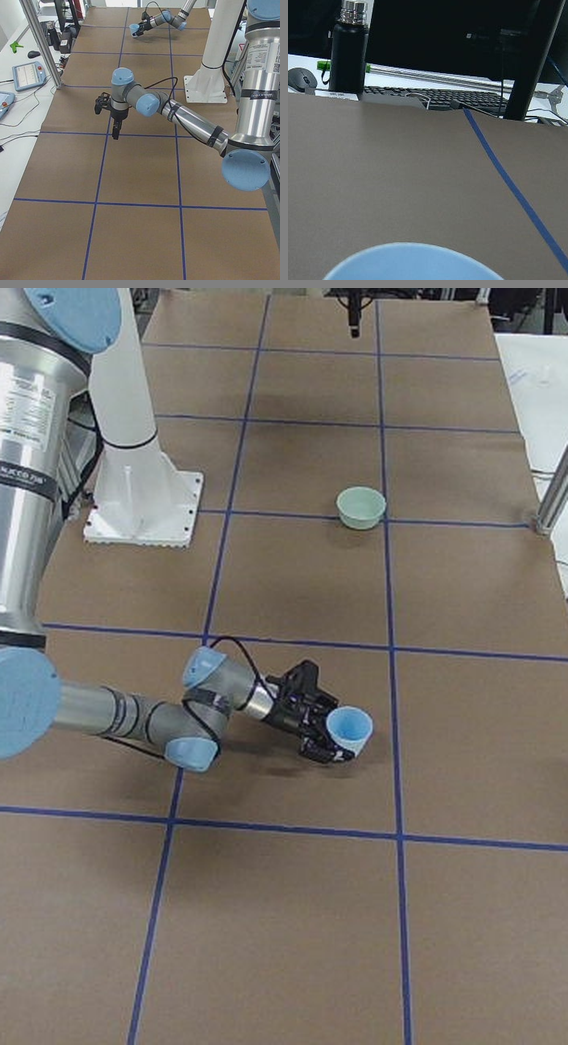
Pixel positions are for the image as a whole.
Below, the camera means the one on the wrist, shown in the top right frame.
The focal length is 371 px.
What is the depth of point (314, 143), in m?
0.421
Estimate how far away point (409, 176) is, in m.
0.386
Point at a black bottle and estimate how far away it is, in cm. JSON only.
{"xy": [349, 44], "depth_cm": 66.7}
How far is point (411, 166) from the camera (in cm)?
40.6
